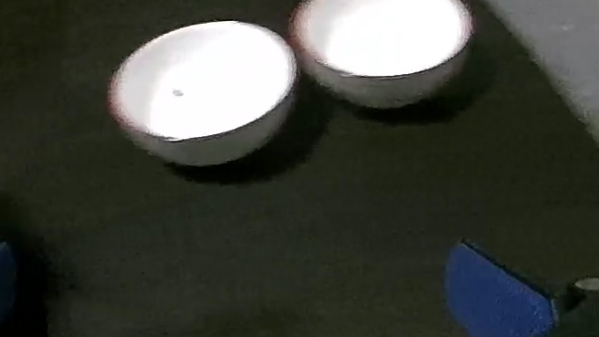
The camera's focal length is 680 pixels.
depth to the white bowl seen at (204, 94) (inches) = 13.9
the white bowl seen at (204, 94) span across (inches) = 3.5
